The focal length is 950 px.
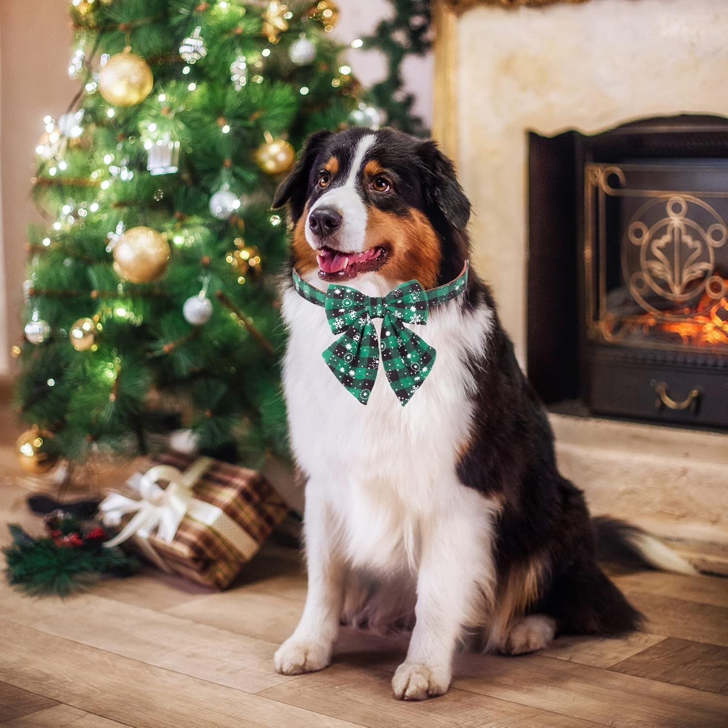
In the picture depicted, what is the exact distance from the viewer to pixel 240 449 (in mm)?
2744

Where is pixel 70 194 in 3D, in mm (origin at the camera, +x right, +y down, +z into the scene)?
(-852, -490, 2762)

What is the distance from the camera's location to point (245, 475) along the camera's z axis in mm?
2504

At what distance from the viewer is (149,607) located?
88.7 inches

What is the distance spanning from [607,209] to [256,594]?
58.9 inches

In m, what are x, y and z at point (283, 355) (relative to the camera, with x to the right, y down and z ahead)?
(-0.17, -0.02, 2.04)

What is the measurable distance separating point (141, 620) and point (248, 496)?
1.42 ft

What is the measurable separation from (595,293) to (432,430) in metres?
1.26

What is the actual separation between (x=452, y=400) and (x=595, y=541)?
0.54 meters

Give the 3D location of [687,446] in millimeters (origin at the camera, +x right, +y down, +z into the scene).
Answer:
(901, 229, 2650)

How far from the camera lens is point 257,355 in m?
2.66

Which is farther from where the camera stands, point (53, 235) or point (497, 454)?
point (53, 235)

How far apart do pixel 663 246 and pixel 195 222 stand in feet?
4.33

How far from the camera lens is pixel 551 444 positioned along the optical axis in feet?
6.81

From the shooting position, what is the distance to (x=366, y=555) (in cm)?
188

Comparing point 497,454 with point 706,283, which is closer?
point 497,454

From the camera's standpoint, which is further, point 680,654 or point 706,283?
point 706,283

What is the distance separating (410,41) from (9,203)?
2006 millimetres

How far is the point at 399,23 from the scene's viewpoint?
125 inches

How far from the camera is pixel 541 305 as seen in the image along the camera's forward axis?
2.94 m

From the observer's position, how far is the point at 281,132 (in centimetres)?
260
